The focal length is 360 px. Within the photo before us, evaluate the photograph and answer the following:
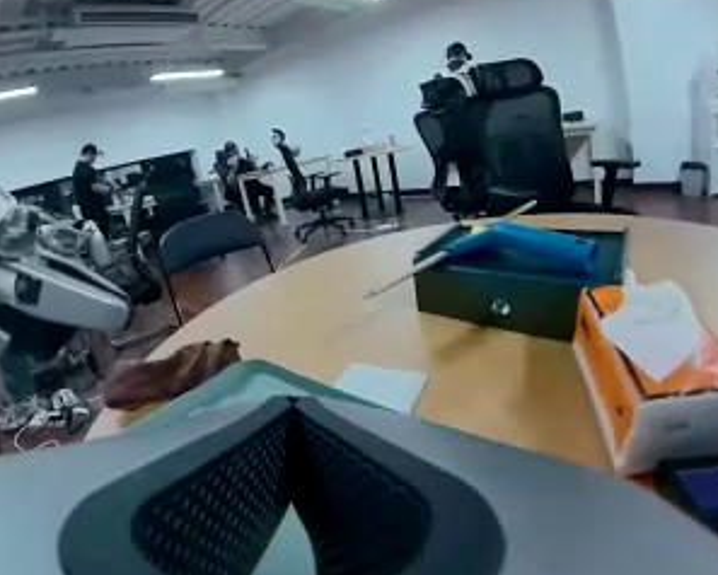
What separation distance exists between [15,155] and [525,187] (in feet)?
18.751

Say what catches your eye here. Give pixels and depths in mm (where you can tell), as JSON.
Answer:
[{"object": "cloth", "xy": [168, 373]}, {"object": "tray", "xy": [228, 385], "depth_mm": 382}]

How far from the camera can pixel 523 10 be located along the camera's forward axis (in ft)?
9.861

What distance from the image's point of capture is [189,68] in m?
4.634

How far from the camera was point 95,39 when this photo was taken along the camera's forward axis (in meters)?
2.857

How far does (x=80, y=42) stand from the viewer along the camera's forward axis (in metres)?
2.769

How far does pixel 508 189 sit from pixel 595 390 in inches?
49.99

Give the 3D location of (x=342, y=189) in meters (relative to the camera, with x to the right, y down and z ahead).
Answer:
(-0.171, -1.059, 3.852)

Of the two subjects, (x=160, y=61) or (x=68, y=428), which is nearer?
(x=68, y=428)

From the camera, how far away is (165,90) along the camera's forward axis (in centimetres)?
467.6

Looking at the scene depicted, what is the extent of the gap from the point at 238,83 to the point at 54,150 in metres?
3.022

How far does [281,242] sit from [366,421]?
12.162 ft

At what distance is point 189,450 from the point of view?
0.075 metres

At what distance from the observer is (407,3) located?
3.490 metres

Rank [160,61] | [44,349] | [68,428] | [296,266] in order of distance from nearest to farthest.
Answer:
[44,349], [296,266], [68,428], [160,61]

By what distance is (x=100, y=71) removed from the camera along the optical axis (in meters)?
3.905

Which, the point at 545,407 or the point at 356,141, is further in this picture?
the point at 356,141

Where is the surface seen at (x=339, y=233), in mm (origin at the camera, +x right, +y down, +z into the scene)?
(-196, -563, 3760)
